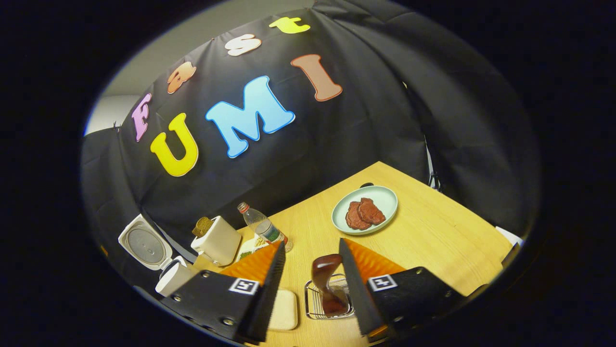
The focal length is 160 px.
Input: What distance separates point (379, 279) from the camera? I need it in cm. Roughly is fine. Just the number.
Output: 6
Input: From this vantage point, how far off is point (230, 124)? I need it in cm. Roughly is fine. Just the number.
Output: 58
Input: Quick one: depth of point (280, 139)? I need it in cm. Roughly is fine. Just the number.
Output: 63
